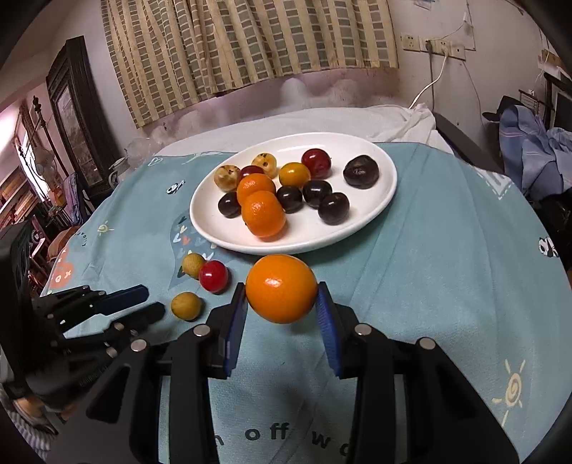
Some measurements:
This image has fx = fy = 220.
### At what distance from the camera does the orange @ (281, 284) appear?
10.6 centimetres

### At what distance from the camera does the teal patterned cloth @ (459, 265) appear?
13.2 centimetres

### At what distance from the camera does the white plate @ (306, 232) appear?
21.9 centimetres

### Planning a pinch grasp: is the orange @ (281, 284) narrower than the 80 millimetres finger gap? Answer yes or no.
yes

